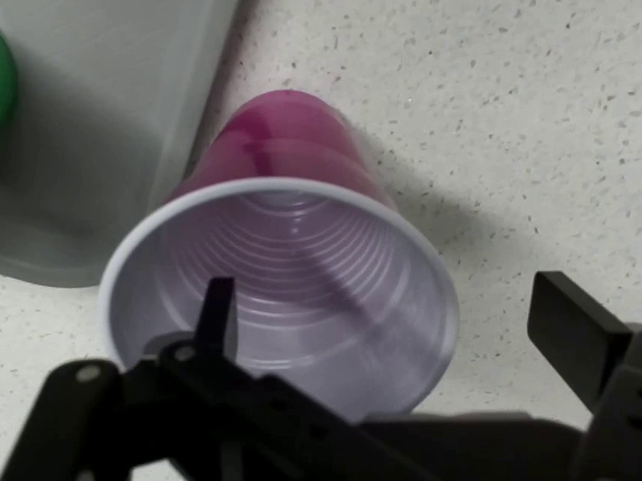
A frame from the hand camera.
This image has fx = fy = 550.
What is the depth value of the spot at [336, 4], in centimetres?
Roughly 20.9 cm.

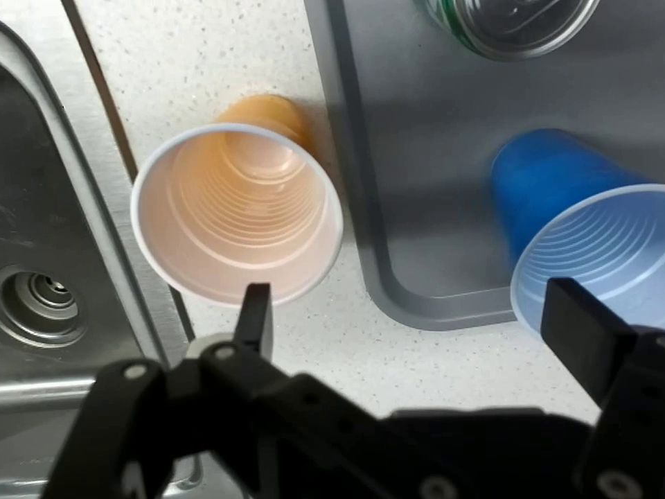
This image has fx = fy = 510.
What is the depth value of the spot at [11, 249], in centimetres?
Roughly 51.8 cm.

